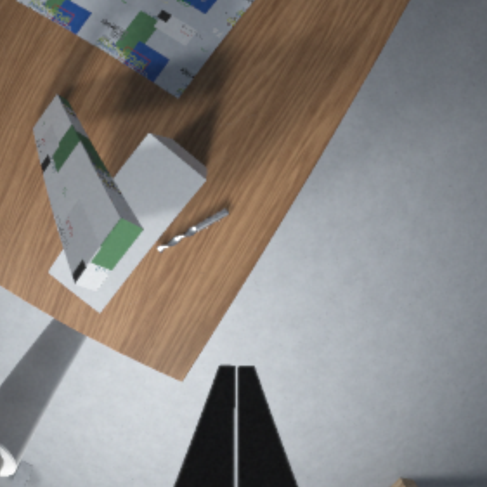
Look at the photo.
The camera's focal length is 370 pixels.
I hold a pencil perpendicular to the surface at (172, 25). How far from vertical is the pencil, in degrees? 0
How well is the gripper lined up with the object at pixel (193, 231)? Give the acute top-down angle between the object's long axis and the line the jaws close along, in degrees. 29
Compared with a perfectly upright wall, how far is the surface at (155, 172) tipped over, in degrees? 90
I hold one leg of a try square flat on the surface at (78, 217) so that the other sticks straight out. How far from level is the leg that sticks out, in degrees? 38
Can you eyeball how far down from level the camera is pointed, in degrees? 74
